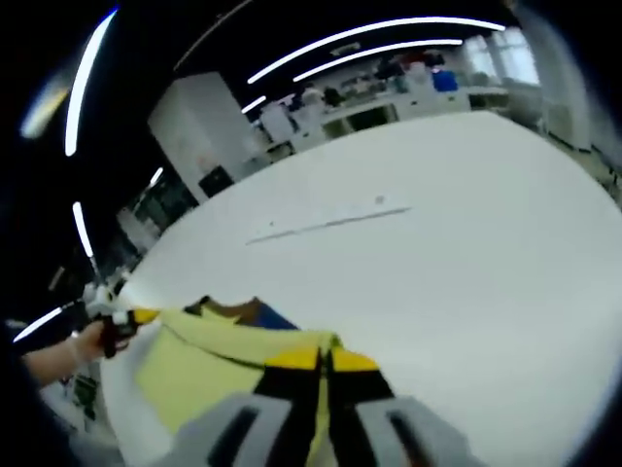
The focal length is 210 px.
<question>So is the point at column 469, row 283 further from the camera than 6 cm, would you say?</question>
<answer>Yes</answer>
